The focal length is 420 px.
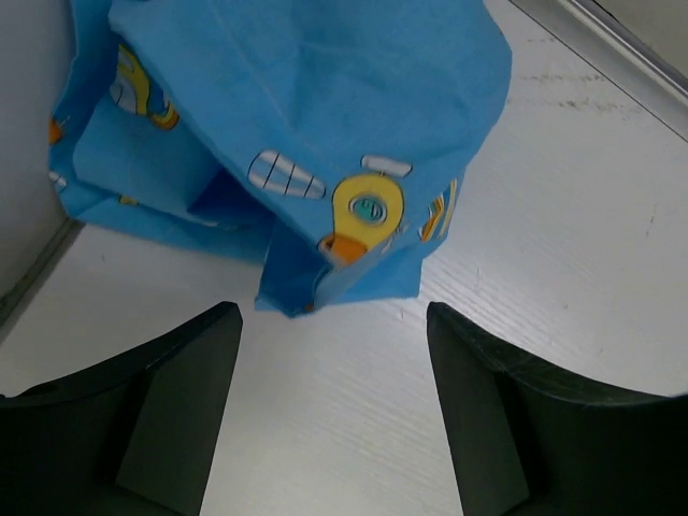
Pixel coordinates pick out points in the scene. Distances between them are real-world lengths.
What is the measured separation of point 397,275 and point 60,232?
17.8 centimetres

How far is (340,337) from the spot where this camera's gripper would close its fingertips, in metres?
0.096

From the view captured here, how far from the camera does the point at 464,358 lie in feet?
0.329

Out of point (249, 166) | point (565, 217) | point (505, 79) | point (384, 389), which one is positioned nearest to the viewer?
point (249, 166)

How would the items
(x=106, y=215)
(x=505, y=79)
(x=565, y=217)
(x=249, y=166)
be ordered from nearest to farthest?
(x=249, y=166), (x=505, y=79), (x=106, y=215), (x=565, y=217)

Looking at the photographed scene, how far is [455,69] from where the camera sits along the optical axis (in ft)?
0.437

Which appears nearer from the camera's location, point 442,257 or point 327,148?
point 327,148

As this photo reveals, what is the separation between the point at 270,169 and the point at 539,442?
0.092 metres

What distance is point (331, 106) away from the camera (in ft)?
0.414

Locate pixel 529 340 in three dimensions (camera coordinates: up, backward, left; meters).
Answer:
(-0.048, -0.264, -0.115)

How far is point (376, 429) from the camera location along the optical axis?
0.799 feet

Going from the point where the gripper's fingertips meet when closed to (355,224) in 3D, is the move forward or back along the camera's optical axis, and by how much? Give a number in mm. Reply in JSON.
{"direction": "back", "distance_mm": 33}

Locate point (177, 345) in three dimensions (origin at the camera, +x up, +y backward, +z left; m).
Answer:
(-0.020, -0.101, 0.041)

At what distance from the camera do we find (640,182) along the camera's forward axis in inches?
11.24

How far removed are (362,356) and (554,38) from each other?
0.245 meters

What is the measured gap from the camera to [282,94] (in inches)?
4.93

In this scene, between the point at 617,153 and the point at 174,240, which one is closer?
the point at 174,240

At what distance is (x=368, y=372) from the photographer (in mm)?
244

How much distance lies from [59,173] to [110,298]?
0.066m

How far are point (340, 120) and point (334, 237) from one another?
0.038m

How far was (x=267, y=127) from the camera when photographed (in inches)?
4.81

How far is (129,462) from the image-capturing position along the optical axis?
0.245ft

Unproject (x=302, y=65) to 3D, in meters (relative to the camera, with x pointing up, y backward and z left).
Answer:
(0.061, -0.127, 0.014)

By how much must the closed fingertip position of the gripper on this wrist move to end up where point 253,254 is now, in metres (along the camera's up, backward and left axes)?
(0.021, -0.077, 0.045)

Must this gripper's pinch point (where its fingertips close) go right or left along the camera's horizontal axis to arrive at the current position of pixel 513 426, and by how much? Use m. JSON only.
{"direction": "right", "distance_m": 0.034}

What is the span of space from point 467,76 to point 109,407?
13.2 centimetres

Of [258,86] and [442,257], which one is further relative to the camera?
[442,257]
